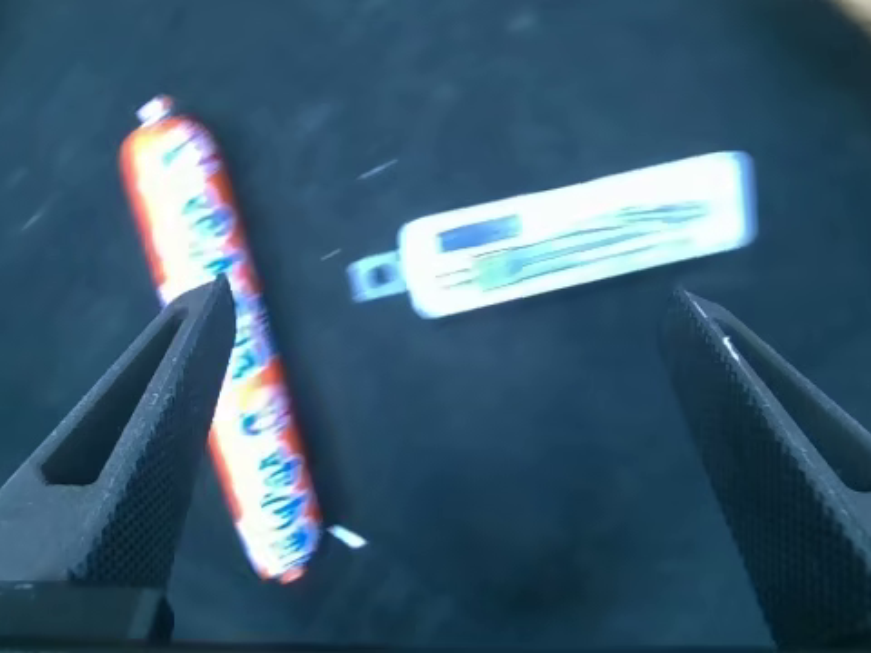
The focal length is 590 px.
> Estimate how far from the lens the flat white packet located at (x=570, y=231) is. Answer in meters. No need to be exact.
0.22 meters
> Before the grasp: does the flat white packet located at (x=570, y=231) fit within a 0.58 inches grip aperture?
nope
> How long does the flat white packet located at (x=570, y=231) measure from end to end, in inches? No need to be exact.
6 inches
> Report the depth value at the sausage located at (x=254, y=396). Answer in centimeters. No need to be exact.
20 centimeters
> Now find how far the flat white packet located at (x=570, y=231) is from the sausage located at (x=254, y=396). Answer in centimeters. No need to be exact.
13 centimeters
